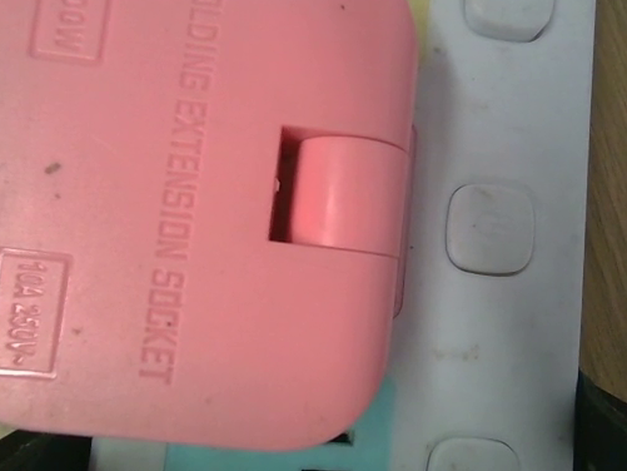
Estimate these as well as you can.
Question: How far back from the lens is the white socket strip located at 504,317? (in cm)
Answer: About 7.9 cm.

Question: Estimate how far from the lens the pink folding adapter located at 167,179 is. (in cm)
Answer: The depth is 5.8 cm.

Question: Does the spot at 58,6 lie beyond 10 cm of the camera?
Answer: no

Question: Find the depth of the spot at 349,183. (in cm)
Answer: Roughly 6.0 cm.

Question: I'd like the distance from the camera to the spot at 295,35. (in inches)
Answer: It's 2.4 in away.

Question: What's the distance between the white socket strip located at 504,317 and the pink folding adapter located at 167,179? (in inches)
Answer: 2.2 in or so.

